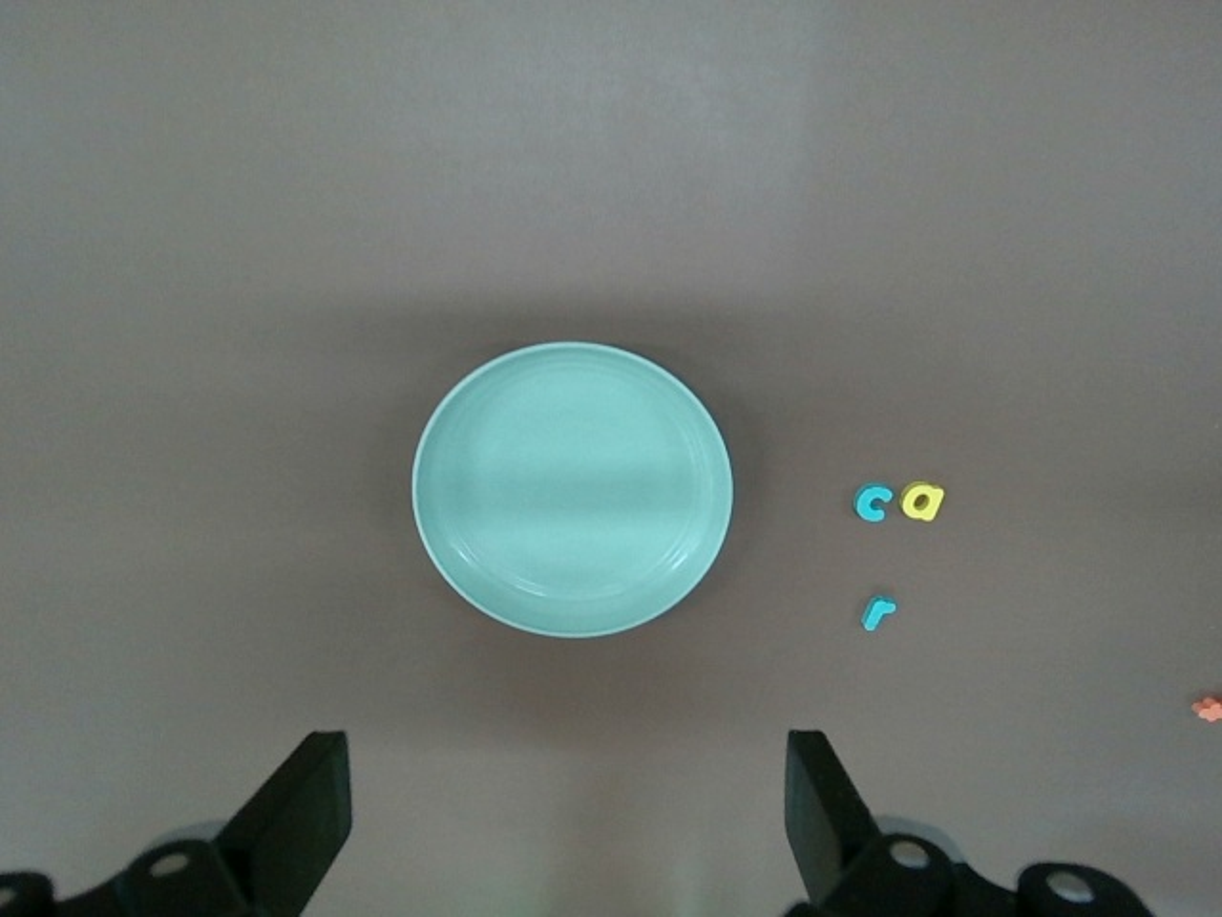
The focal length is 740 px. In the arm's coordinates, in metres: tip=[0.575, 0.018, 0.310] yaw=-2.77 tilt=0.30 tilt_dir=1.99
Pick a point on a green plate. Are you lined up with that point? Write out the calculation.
Green plate: pixel (575, 488)
Where the gripper would land: (589, 378)
Error right in the picture ~ -0.011 m
Error up in the picture ~ -0.073 m
Picture right, in the arm's axes = (cos(yaw), sin(yaw)) = (cos(-2.77), sin(-2.77)) = (-0.932, -0.363)
Picture up, in the arm's axes = (-sin(yaw), cos(yaw)) = (0.363, -0.932)
Move = error right * picture right + error up * picture up = -0.011 * (-0.932, -0.363) + (-0.073) * (0.363, -0.932) = (-0.016, 0.072) m
Goal = tip + move = (0.575, 0.018) + (-0.016, 0.072) = (0.559, 0.090) m
Distance to move = sqrt((-0.016)**2 + 0.072**2) = 0.074 m
Lined up (within 0.02 m)? 0.074 >= 0.02, so no
